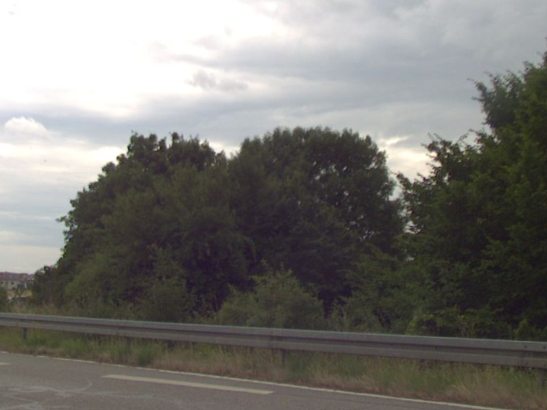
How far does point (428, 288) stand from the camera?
18.0m

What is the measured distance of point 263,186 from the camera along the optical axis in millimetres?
27444

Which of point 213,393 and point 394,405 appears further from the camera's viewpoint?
point 213,393

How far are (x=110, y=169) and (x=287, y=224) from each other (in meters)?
13.9

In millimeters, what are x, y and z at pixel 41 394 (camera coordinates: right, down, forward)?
(-3076, 2426, 9794)

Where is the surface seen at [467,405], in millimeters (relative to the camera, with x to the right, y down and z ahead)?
(2212, 2258, 9046)

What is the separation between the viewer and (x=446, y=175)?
17248mm

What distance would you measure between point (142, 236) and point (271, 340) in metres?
11.4

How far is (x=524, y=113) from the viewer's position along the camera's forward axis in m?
17.7

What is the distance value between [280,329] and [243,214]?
1191 cm

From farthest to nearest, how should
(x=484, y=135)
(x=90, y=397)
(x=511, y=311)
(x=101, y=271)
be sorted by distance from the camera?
(x=101, y=271), (x=484, y=135), (x=511, y=311), (x=90, y=397)

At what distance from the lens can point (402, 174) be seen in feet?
62.6

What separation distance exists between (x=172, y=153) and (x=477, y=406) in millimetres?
31024

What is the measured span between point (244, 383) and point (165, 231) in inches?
500

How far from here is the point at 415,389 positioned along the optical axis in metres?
9.75

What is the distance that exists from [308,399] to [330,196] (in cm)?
2463

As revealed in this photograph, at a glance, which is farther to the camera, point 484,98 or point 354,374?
point 484,98

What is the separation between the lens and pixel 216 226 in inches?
888

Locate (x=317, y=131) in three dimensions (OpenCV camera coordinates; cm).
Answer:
(196, -330, 3720)

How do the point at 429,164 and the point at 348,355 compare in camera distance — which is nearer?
the point at 348,355

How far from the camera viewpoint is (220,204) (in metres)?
22.6

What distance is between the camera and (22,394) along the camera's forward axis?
9729mm

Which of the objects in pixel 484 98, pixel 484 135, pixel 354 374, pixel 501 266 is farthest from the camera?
pixel 484 135
